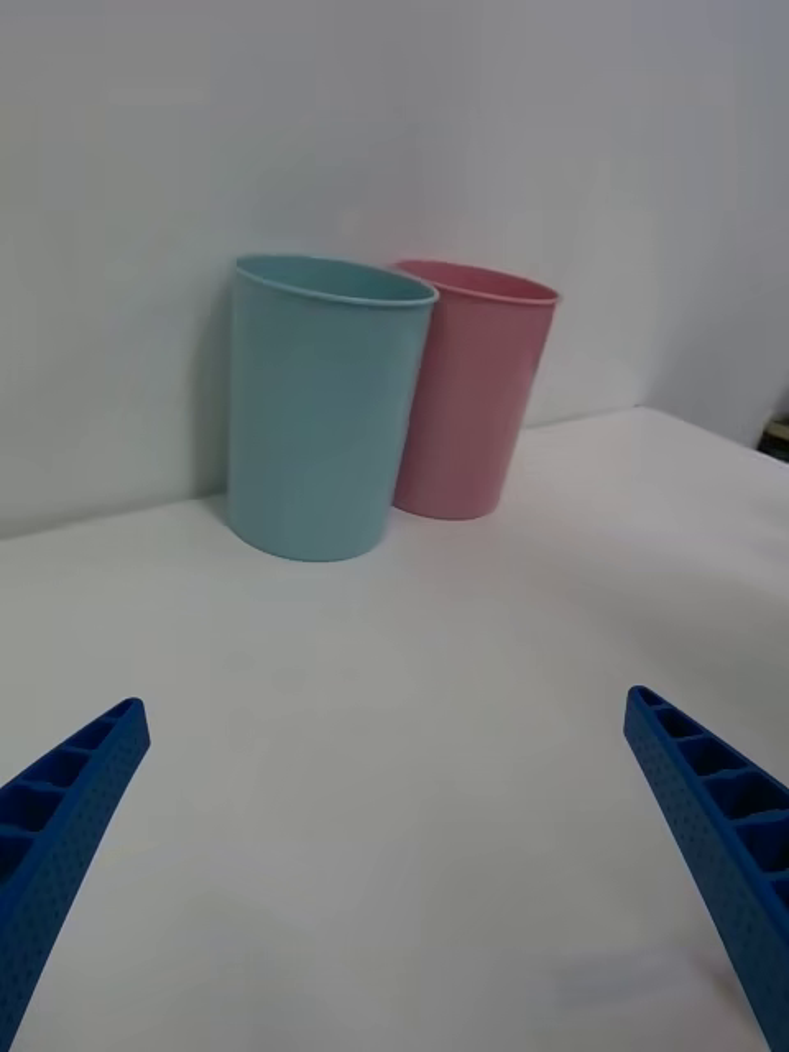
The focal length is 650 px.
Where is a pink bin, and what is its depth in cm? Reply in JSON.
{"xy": [474, 387], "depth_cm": 58.8}
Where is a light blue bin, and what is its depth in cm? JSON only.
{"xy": [324, 408], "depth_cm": 48.3}
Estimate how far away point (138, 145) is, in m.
0.45
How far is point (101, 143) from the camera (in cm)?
43.6
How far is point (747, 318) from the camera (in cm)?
122.3
